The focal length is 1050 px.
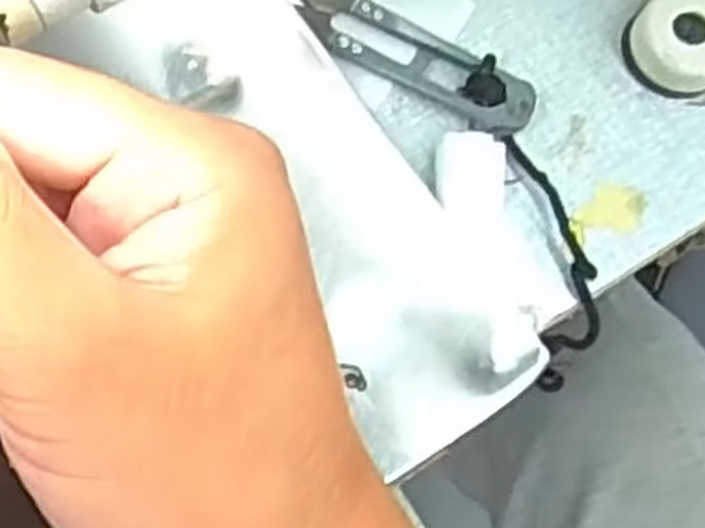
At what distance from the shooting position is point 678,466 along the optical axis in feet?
1.50

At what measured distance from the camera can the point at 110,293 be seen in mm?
163

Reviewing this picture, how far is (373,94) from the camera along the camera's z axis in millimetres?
354

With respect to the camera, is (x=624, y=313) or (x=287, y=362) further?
(x=624, y=313)

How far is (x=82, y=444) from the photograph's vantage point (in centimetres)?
16.0

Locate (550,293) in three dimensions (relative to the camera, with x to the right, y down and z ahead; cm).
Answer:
(6.3, 0.9, 34.3)

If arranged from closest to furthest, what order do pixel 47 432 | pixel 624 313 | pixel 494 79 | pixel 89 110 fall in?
pixel 47 432
pixel 89 110
pixel 494 79
pixel 624 313

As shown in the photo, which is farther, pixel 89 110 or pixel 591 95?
pixel 591 95

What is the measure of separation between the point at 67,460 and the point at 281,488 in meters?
0.04

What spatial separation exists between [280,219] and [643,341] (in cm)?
34.0

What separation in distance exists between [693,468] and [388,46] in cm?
23.1

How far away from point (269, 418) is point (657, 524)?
0.32 metres

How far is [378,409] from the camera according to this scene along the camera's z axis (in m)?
0.31

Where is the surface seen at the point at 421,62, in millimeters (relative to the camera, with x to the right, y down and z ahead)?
(23, -68, 356)

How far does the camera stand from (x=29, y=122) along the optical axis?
0.589 ft

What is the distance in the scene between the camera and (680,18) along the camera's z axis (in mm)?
354

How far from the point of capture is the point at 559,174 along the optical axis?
1.151 ft

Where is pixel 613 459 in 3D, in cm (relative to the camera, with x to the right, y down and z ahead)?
(11.3, 8.5, 46.4)

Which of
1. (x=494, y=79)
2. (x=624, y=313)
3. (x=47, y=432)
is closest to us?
(x=47, y=432)

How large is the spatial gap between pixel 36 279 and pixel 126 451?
0.098ft

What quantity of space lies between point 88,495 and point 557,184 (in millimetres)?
225

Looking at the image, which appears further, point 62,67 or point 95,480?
point 62,67

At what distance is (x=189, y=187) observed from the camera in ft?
0.59
